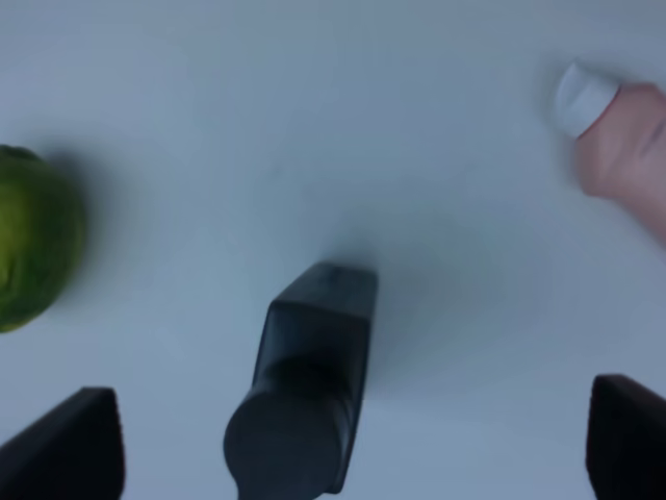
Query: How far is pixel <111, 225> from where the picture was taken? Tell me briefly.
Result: Looks like 307 millimetres.
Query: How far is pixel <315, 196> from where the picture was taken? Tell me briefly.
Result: Looks like 304 millimetres.
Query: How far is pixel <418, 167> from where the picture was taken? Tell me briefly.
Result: Looks like 302 millimetres.
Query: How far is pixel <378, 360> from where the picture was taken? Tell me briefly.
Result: Looks like 309 millimetres.
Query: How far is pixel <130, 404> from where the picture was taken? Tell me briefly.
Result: Looks like 314 millimetres.
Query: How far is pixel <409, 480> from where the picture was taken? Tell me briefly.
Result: Looks like 316 millimetres.
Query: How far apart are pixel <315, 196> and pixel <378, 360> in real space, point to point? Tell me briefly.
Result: About 86 millimetres apart.
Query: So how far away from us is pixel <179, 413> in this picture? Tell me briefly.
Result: Around 314 millimetres.
